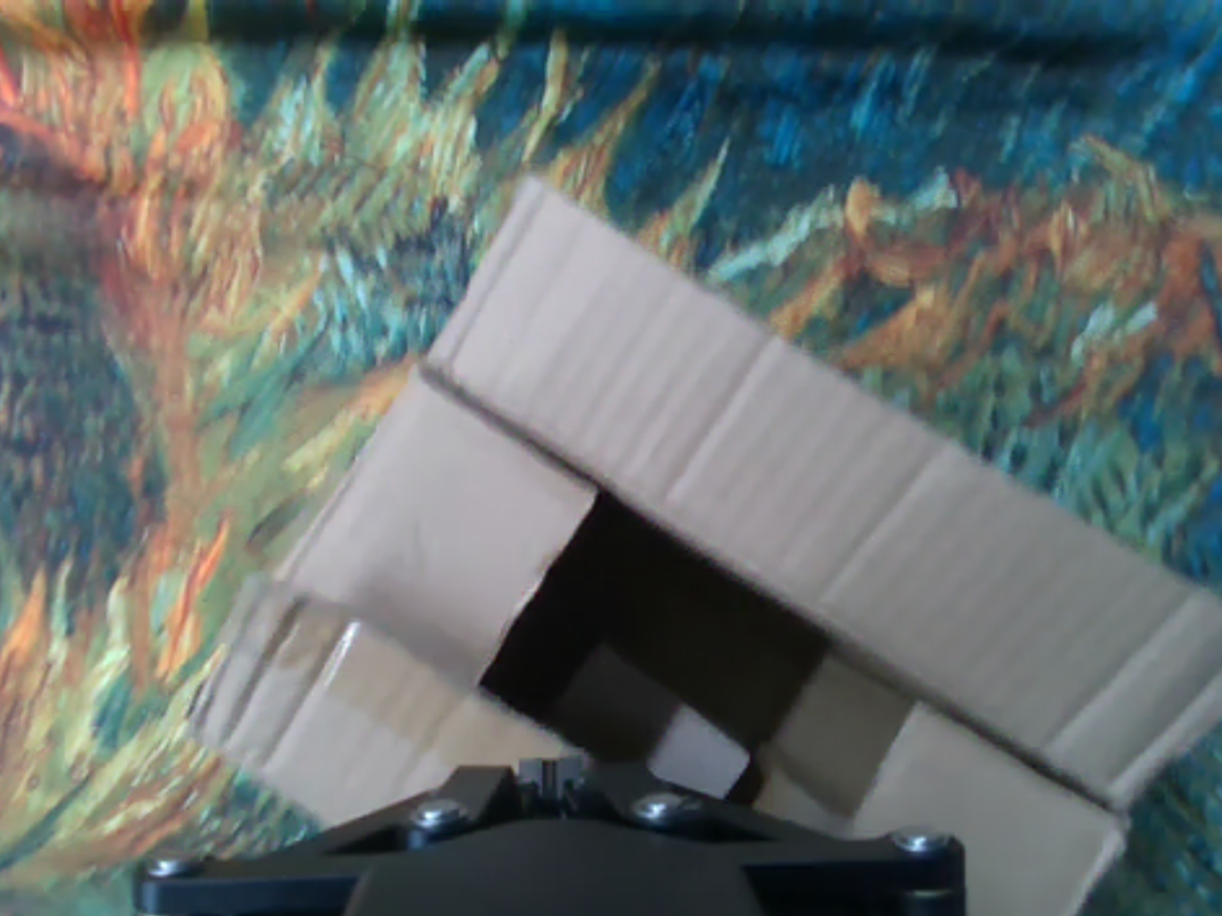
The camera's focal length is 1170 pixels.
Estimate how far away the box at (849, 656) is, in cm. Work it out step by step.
Physical size ≈ 20.3 cm
Edges: (407, 386), (1122, 823)
Apparent size = sqrt((1122 - 407)^2 + (823 - 386)^2) = 838 px
Depth = focal length * physical size / apparent size = 1170 * 20.3 / 838 = 28.3 cm
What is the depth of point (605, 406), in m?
0.282
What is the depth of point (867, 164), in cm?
43.8
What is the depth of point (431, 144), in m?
0.444
